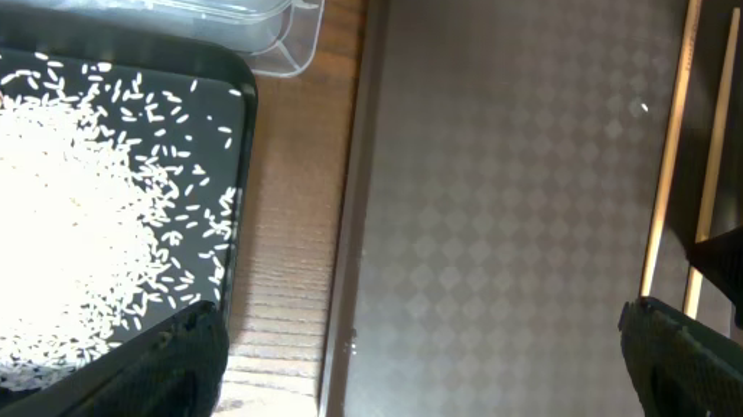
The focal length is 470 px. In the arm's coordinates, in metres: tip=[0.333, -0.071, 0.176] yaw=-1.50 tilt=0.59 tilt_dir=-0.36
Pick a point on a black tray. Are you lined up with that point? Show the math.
Black tray: pixel (15, 32)
Going straight down, the gripper lands at: (333, 239)
Error right in the picture ≈ -0.158 m
Error up in the picture ≈ 0.103 m
Picture right, in the arm's axes = (cos(yaw), sin(yaw)) = (cos(-1.50), sin(-1.50)) = (0.071, -0.997)
Picture up, in the arm's axes = (-sin(yaw), cos(yaw)) = (0.997, 0.071)
Move = error right * picture right + error up * picture up = -0.158 * (0.071, -0.997) + 0.103 * (0.997, 0.071) = (0.091, 0.165) m
Target = tip + move = (0.333, -0.071) + (0.091, 0.165) = (0.424, 0.094) m
Length of the move = sqrt(0.091^2 + 0.165^2) = 0.188 m
Lined up (within 0.02 m)? 0.188 >= 0.02, so no
